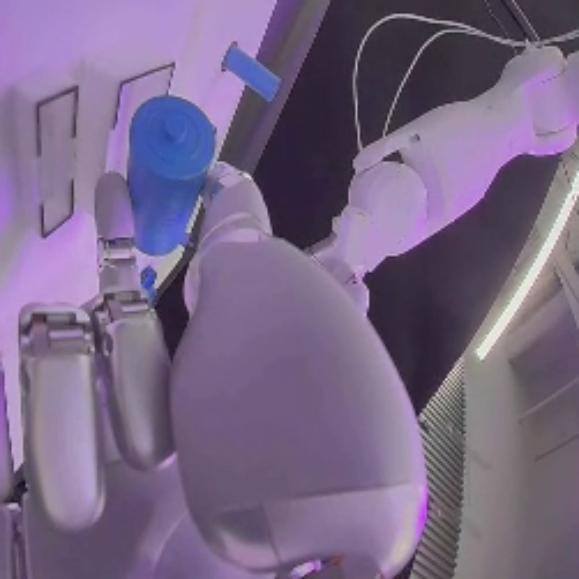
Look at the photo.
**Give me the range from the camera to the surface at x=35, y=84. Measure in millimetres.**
The depth is 69 millimetres.

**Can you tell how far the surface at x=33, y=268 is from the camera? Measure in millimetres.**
116 millimetres or so.

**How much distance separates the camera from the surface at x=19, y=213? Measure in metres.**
0.091 metres or so.

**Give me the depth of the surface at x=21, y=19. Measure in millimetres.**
I'd say 52 millimetres.

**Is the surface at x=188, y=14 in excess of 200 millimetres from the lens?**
No.

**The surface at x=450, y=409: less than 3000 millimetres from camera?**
Yes.

